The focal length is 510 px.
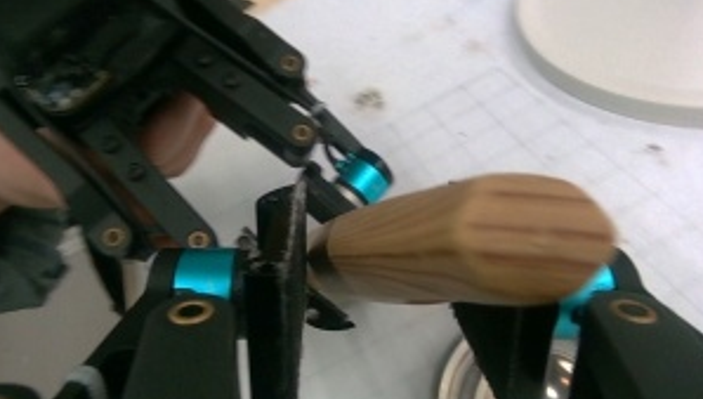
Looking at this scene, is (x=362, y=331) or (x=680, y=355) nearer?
(x=680, y=355)

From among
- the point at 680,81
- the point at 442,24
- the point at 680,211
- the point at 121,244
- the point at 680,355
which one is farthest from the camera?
the point at 442,24

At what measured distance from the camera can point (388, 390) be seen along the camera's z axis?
20.3 cm

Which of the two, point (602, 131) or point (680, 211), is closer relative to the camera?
point (680, 211)

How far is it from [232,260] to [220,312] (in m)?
0.01

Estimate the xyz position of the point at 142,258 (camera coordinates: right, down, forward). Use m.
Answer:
(-0.059, 0.017, 0.141)

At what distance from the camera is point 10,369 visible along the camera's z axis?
1.13 metres

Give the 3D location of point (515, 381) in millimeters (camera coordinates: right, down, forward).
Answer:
(26, 28, 81)

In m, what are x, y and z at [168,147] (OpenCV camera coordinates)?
(-0.066, -0.019, 0.182)

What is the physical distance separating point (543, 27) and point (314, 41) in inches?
6.44

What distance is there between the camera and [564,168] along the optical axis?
0.24 meters

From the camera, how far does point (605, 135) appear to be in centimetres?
24.9

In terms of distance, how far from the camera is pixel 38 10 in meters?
0.11

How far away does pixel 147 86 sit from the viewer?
0.15m

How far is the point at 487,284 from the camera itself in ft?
0.23

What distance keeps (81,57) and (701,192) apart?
234mm

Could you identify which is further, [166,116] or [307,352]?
[307,352]

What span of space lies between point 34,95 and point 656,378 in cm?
15.1

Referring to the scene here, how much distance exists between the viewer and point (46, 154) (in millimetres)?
136

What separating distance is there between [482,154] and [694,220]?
3.72 inches

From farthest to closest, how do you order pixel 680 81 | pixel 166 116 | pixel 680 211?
pixel 680 81 → pixel 680 211 → pixel 166 116

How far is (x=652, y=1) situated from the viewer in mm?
282

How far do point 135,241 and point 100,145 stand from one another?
1.14 inches
